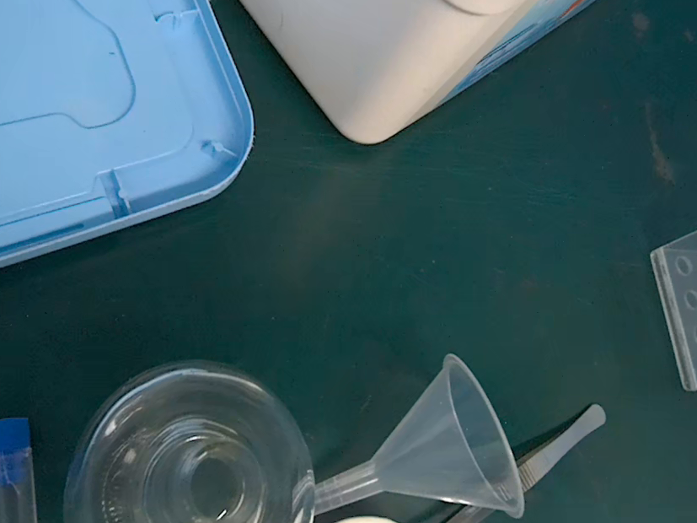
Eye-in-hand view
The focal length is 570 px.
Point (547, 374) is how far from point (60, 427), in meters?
Point (547, 374) lies at a distance from point (60, 427) of about 0.221m.
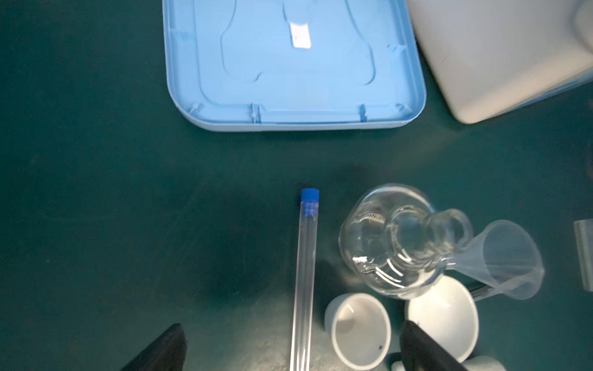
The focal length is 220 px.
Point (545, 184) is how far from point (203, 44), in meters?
Point (545, 184) lies at a distance from point (203, 44) of about 0.393m.
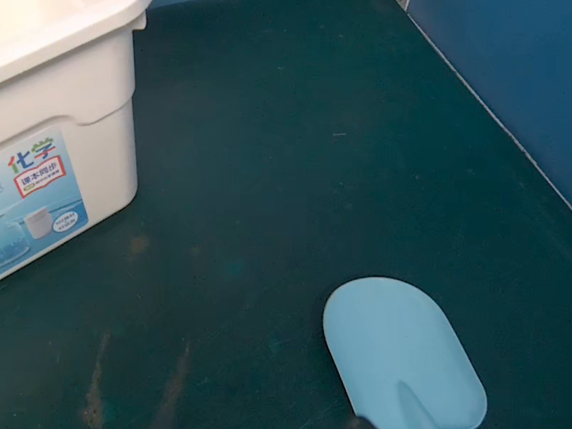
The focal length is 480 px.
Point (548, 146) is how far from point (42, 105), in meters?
Point (548, 146) lies at a distance from point (42, 105) of about 0.407m.
